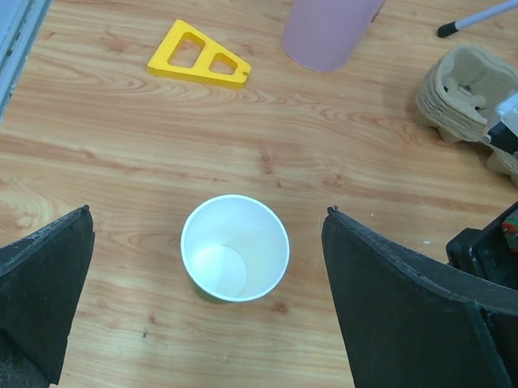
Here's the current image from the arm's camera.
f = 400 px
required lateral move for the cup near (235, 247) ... right
